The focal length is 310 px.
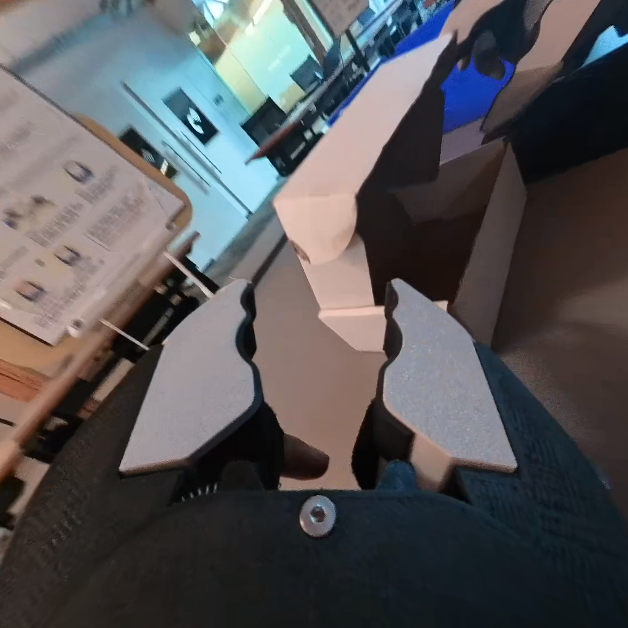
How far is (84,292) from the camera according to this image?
0.444 m

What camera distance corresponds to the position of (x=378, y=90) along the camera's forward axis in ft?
0.624

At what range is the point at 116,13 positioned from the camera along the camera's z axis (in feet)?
13.166

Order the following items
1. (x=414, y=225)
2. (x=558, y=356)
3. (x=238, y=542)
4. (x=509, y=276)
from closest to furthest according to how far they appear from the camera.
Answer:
(x=238, y=542) < (x=558, y=356) < (x=509, y=276) < (x=414, y=225)

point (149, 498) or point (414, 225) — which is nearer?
point (149, 498)

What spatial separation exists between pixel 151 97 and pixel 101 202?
528.7 centimetres

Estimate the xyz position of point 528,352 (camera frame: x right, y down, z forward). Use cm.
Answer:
(11.9, 2.1, 16.7)

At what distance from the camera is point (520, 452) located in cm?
6.2

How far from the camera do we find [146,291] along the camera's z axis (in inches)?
63.77

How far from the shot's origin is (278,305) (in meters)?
0.430

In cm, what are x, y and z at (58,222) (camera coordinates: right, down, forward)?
(-36.4, -13.2, 44.4)

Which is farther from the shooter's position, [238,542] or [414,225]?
[414,225]

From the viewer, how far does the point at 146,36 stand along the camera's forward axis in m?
4.342

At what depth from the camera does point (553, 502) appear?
0.179 feet

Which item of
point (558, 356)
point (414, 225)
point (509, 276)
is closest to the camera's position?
point (558, 356)

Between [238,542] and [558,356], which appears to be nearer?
[238,542]

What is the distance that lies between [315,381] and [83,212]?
1.447ft

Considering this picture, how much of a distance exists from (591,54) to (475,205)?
233 millimetres

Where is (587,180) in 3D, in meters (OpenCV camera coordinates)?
(0.193, -0.095, 0.208)

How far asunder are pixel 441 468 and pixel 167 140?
18.211ft

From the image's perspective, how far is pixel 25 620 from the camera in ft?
0.147

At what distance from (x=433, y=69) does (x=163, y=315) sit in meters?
1.912

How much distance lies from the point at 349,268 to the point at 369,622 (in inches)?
6.00
